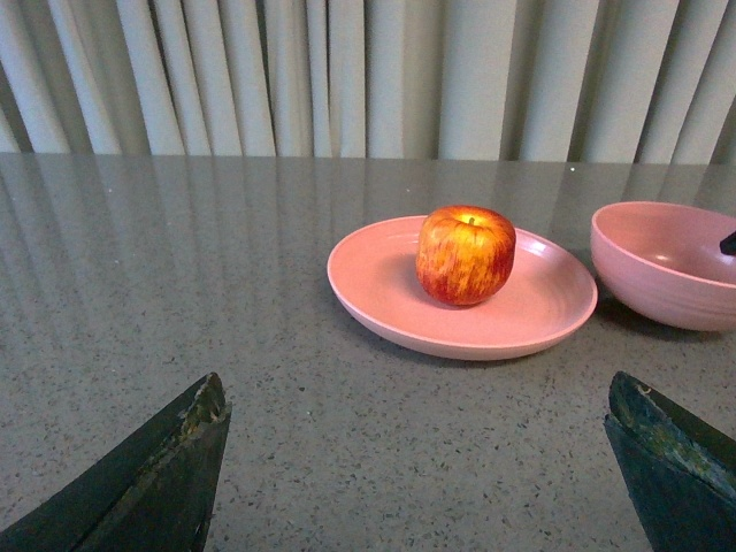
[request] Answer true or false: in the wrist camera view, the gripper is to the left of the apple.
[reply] true
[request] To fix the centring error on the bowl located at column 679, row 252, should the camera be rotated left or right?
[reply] right
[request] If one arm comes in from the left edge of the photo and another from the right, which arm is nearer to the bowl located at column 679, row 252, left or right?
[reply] right
